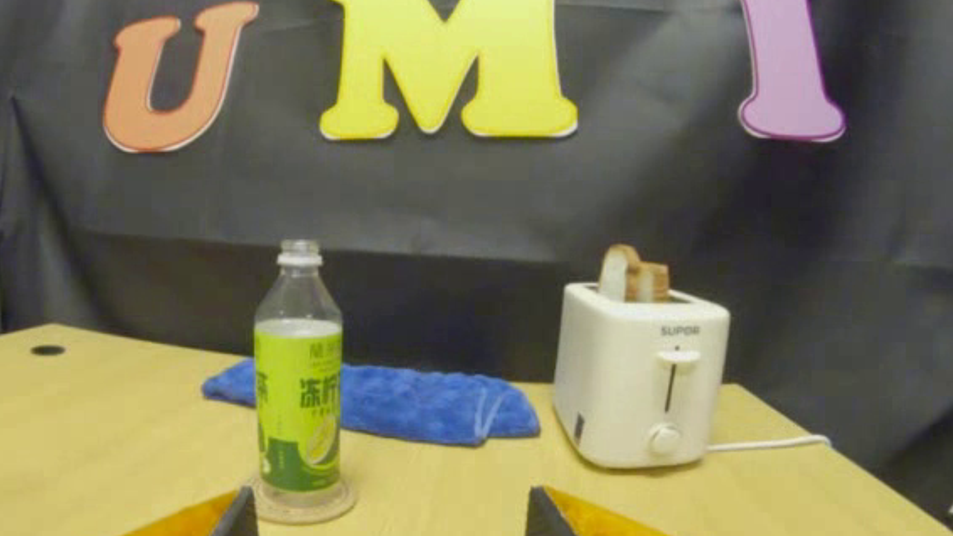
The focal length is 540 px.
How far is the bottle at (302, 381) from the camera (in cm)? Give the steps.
Actual size: about 6.0 cm
Endpoints: (254, 385), (340, 379)
Size in the image = sqrt((340 - 254)^2 + (385 - 379)^2) = 86 px
Distance = focal length * actual size / size in the image = 540 * 6.0 / 86 = 37.7 cm
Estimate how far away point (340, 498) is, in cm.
38.5
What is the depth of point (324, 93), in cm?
76.2
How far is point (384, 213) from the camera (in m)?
0.719
